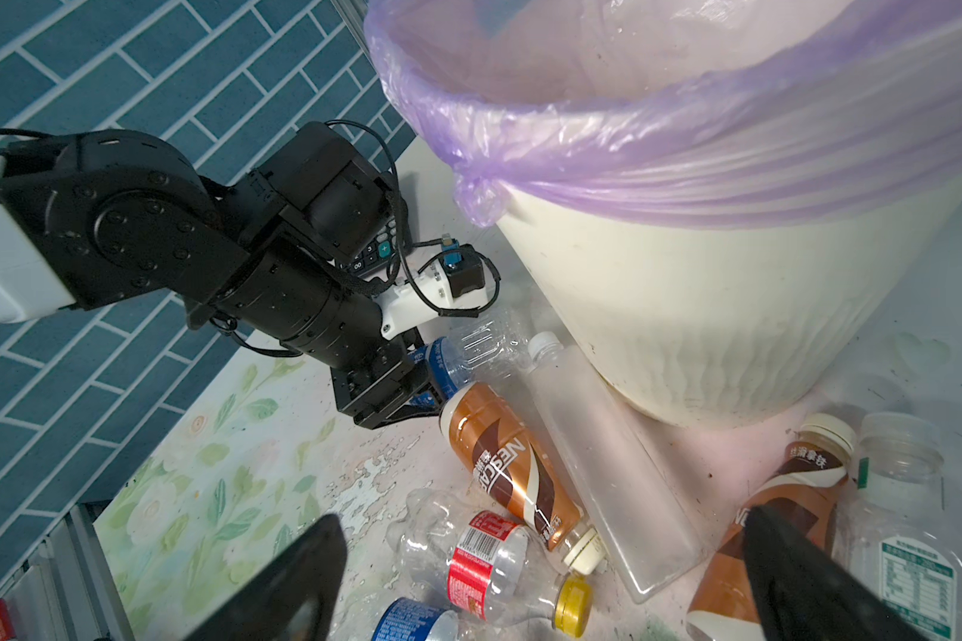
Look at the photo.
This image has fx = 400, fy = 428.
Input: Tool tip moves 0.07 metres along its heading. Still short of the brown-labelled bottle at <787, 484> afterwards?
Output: yes
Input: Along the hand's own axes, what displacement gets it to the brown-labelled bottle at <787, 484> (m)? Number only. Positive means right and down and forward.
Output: (+0.164, +0.131, +0.121)
